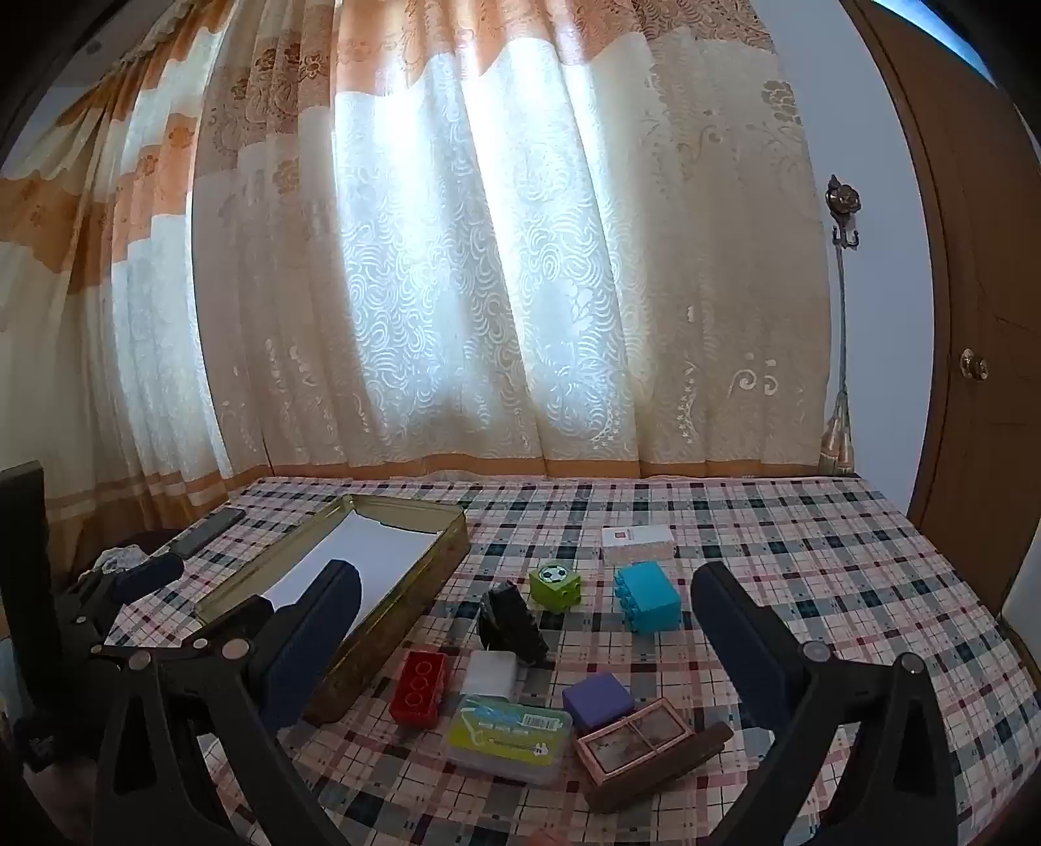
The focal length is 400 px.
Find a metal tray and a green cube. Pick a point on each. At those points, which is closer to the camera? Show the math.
Metal tray: pixel (449, 553), depth: about 42.1 cm
Green cube: pixel (555, 586), depth: about 34.9 cm
Depths: 34.9 < 42.1
Closer: green cube
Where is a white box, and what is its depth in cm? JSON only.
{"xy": [635, 544], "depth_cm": 40.1}
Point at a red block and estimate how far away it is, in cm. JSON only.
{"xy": [422, 686], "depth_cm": 25.5}
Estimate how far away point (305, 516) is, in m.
0.581
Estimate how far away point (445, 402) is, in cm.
65.3
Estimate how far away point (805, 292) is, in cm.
43.3
